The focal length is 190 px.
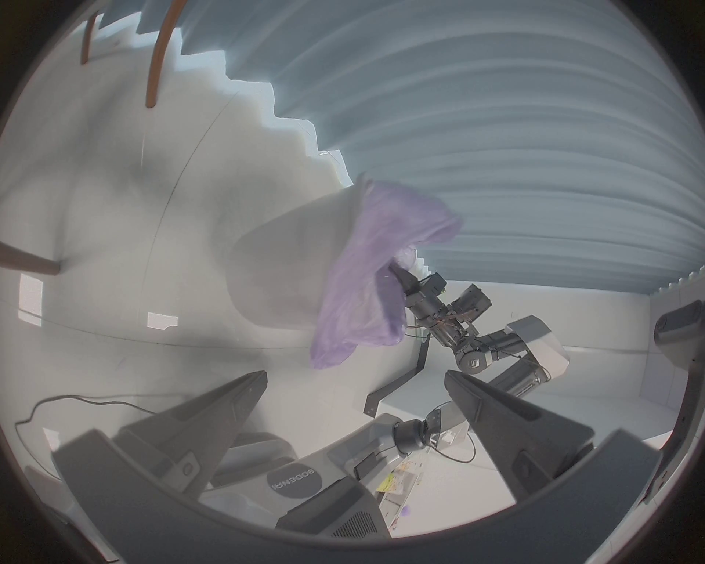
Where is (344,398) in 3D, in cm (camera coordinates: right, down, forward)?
(-4.8, 62.1, 91.8)

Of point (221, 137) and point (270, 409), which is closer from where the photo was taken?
point (221, 137)

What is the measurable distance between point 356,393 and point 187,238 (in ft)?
3.532

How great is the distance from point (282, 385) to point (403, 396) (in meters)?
0.972

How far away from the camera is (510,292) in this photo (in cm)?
159.1

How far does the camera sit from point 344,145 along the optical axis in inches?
25.54

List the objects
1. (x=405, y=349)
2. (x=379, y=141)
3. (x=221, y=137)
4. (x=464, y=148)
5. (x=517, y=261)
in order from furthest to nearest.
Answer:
1. (x=405, y=349)
2. (x=517, y=261)
3. (x=379, y=141)
4. (x=464, y=148)
5. (x=221, y=137)

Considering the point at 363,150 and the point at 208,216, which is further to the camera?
the point at 363,150

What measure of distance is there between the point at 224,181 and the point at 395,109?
52.5 cm

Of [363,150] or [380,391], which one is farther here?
[380,391]

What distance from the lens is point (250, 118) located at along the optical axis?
42.1 centimetres

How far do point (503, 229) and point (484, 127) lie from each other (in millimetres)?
616

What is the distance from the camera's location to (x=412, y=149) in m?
0.589

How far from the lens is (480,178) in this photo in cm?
58.8

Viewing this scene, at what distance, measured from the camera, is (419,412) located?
100.1 centimetres

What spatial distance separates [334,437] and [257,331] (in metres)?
0.788

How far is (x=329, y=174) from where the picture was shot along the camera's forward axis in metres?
0.721

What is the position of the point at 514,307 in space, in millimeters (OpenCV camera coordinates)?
(1620, 252, 1555)

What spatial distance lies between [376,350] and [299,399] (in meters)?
0.616

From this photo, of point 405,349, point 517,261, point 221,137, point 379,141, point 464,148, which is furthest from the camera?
point 405,349

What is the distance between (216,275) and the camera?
0.430 meters

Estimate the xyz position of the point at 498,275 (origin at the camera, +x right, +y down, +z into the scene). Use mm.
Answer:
(1287, -61, 1449)

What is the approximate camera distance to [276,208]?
1.819ft
